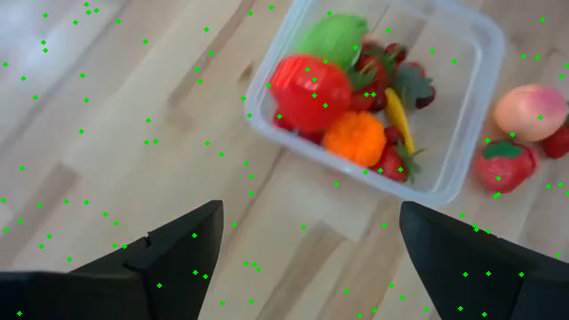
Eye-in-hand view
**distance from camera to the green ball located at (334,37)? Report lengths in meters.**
0.243 meters, roughly.

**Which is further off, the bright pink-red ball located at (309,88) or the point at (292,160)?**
The point at (292,160) lies farther out.

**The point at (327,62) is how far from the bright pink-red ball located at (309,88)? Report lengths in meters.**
The distance is about 0.031 meters.

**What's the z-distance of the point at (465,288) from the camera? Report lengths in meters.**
It's roughly 0.073 meters from the lens.

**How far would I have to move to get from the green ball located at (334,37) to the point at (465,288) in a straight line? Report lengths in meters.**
About 0.219 meters.

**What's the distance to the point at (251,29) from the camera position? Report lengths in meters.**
It's about 0.293 meters away.

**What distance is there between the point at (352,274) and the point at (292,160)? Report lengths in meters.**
Estimated: 0.118 meters.

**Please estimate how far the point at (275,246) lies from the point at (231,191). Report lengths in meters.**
My estimate is 0.064 meters.

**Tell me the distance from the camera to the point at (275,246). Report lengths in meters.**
0.257 meters, roughly.

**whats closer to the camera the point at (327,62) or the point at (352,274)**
The point at (327,62) is in front.

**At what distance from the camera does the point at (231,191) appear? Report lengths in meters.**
Somewhere near 0.262 meters.

